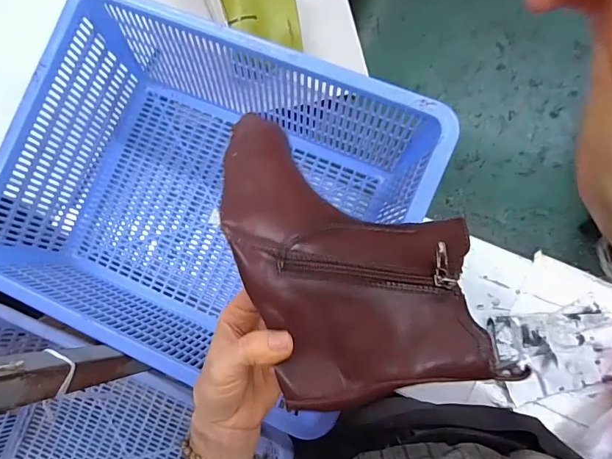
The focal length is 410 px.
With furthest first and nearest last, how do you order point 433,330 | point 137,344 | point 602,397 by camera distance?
point 602,397 > point 137,344 > point 433,330

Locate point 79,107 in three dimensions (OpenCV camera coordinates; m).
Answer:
(-0.300, -0.160, 0.540)

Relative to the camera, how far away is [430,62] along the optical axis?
67.7cm

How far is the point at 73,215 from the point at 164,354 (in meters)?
0.289

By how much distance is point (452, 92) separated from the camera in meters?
0.667

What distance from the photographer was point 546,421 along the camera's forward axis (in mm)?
529

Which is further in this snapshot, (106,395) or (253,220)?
(106,395)

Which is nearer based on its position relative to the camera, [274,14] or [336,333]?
[336,333]

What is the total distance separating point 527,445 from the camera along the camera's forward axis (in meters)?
0.414

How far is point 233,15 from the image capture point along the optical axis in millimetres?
604

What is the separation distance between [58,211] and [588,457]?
0.751m

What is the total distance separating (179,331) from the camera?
50.8 centimetres

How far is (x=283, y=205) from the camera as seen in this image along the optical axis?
0.303 meters

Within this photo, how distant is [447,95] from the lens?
2.184 feet

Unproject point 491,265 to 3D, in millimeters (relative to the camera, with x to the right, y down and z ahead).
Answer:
(243, 50, 568)

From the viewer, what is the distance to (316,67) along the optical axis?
1.545 feet

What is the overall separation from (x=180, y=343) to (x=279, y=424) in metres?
0.154

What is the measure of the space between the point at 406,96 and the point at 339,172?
159mm

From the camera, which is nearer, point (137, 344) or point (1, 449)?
point (137, 344)

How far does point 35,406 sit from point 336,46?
757mm

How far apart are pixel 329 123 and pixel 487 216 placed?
0.883ft

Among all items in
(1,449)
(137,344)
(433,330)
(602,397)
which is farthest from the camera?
(1,449)

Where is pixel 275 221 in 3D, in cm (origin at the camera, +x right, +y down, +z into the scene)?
(-2.2, -0.5, 29.0)
